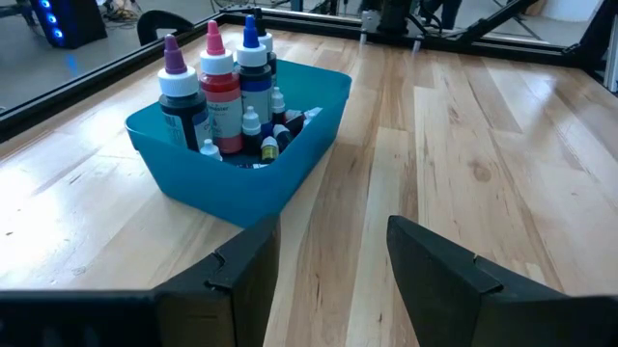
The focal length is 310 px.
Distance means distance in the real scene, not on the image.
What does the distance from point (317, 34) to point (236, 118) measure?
0.46 m

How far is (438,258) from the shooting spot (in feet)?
0.24

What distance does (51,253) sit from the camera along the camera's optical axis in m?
0.21

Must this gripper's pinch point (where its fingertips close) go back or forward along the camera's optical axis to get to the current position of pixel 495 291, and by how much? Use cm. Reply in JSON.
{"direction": "back", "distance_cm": 5.0}

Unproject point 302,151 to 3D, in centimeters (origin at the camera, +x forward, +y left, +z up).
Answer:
(25.4, 0.7, 2.0)

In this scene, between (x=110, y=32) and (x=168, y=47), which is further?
(x=110, y=32)

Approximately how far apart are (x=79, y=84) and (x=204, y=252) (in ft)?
1.02

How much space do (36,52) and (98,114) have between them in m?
3.31

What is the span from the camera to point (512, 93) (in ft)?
1.58

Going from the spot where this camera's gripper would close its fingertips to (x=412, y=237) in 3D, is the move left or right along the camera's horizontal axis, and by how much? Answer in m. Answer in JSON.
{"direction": "right", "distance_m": 0.018}

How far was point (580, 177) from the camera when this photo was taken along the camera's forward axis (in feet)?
1.04

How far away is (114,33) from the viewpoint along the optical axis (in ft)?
10.49

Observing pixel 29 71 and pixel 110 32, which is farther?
pixel 110 32

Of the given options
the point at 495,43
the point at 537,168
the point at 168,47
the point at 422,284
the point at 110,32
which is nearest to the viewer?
the point at 422,284

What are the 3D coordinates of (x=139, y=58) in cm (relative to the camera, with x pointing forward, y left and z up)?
(46.9, 26.0, 17.9)

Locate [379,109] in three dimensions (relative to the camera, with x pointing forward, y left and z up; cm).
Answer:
(41.0, -8.9, 8.8)

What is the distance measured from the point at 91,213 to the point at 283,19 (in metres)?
0.58

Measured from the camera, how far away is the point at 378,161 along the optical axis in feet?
1.05

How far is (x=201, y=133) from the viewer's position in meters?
0.25

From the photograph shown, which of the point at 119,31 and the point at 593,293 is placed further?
the point at 119,31

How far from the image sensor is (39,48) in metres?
2.76

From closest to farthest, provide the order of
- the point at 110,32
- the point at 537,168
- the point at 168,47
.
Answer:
the point at 168,47
the point at 537,168
the point at 110,32

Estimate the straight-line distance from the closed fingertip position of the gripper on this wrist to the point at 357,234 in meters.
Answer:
0.14

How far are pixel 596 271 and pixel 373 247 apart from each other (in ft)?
0.54

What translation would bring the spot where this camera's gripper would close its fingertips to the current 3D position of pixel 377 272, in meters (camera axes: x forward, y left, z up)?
(0.109, -0.036, -0.048)

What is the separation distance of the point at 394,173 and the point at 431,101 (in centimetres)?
18.7

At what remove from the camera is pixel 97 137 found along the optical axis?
1.067 ft
